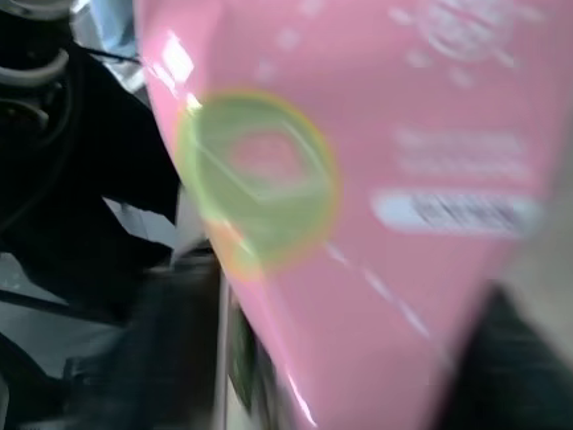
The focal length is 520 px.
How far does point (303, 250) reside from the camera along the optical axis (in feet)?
0.20

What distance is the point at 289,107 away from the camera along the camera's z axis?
0.207 ft

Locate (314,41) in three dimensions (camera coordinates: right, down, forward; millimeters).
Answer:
(3, -21, 64)

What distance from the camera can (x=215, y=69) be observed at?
6.4 centimetres

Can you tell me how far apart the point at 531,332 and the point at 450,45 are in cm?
3.4

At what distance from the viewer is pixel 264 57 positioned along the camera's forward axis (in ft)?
0.21

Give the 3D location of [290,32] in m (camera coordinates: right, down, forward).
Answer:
(0.000, -0.023, 0.064)

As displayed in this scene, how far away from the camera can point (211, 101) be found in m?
0.06

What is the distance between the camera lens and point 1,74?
0.973ft

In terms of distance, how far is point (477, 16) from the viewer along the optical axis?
6.0 centimetres

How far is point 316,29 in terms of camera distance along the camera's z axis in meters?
0.06

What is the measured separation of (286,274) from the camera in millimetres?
60

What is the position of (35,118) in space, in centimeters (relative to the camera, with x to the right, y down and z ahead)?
(-16.4, -6.3, 32.8)
